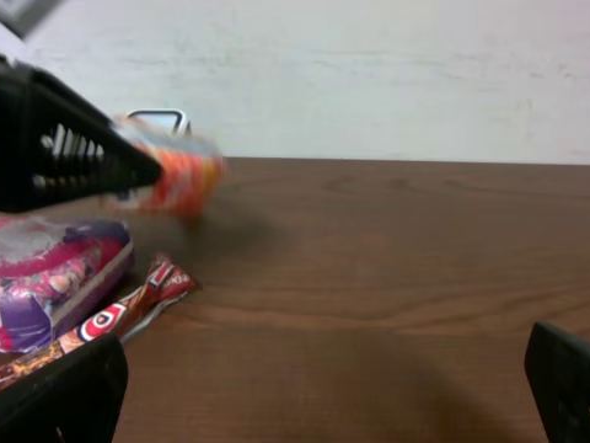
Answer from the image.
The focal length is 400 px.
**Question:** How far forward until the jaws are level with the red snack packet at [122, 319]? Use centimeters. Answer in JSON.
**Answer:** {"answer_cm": 16.3}

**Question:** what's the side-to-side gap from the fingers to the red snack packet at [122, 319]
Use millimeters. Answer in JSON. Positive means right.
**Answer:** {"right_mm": -145}

